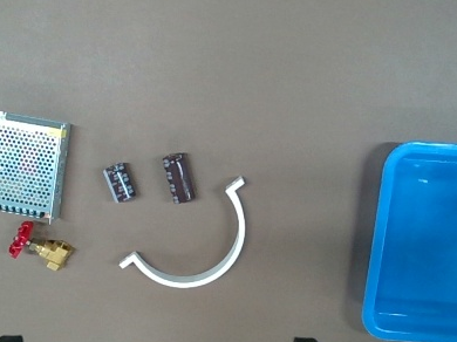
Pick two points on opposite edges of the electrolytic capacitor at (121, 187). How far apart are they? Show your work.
True size ≈ 5.0 cm
Edge pixels: (113, 164), (126, 201)
Size in pixels = √((126 - 113)² + (201 - 164)²) = 39 px
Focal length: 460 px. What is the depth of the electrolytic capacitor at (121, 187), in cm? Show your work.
Depth = focal length · true size / size in pixels = 460 · 5.0 / 39 = 59.0 cm
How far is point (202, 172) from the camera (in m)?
0.60
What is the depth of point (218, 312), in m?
0.64
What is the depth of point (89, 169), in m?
0.61
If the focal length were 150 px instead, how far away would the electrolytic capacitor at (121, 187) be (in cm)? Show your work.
Depth = focal length · true size / size in pixels = 150 · 5.0 / 39 = 19.2 cm
